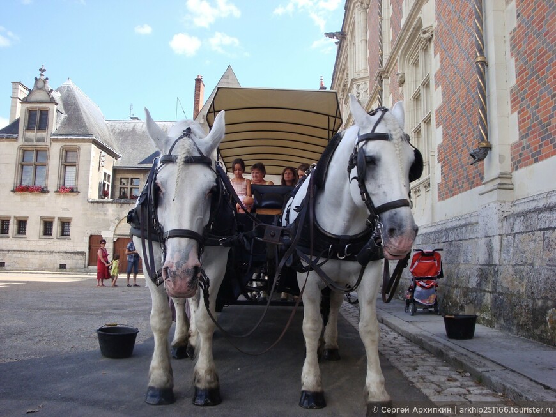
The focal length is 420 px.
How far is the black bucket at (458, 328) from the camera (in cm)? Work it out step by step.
Edges: (443, 319), (476, 319)
Real span ≈ 38.8 cm
Span in pixels = 476 - 443 = 33 px
Depth = focal length * real span / span in pixels = 420 * 38.8 / 33 = 493.8 cm
